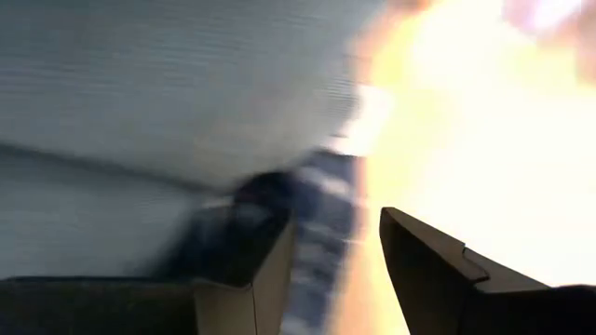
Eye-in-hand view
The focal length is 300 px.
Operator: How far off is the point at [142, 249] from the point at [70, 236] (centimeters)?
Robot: Estimated: 2.3 centimeters.
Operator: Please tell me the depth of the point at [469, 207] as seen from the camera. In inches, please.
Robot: I'd say 6.3 inches.
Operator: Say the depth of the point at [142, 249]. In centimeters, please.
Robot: Around 10.5 centimeters.
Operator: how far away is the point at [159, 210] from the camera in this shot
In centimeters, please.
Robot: 11.0 centimeters from the camera.
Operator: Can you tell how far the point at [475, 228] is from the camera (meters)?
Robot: Somewhere near 0.155 meters.
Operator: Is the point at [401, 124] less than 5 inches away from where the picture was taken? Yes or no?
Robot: no
